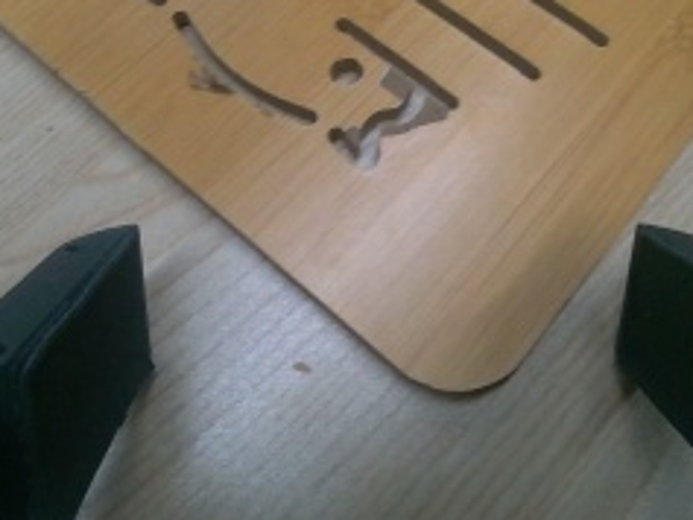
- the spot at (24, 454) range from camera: 0.062 m.
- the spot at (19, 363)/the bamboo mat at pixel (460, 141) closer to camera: The spot at (19, 363).
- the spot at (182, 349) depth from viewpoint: 0.102 m.
